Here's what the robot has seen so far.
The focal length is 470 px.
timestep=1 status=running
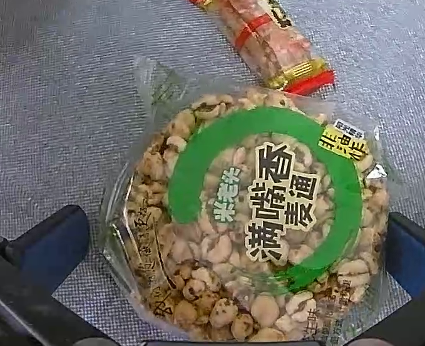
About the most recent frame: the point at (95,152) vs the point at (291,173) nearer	The point at (291,173).
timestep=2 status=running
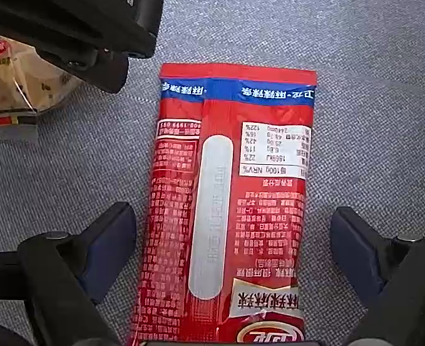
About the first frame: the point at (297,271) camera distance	118 millimeters.
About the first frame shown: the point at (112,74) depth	179 millimeters.
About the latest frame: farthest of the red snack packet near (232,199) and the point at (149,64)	The point at (149,64).
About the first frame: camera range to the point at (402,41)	179 millimeters.
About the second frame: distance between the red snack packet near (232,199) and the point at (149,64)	74 millimeters.
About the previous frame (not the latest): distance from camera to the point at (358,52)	178 millimeters.
